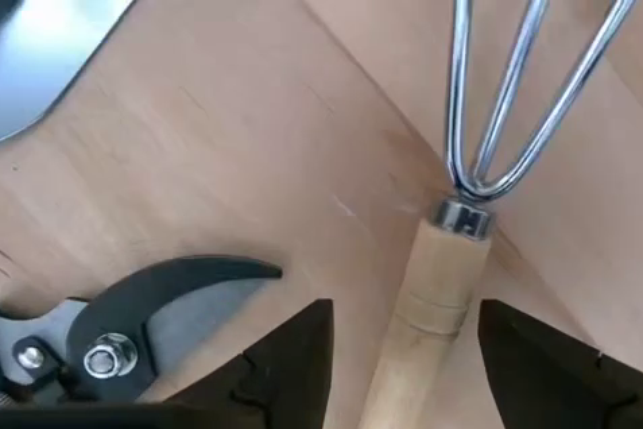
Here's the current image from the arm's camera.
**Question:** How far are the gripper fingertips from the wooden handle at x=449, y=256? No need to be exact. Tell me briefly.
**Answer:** The separation between the fingertips and the wooden handle at x=449, y=256 measures 2 cm.

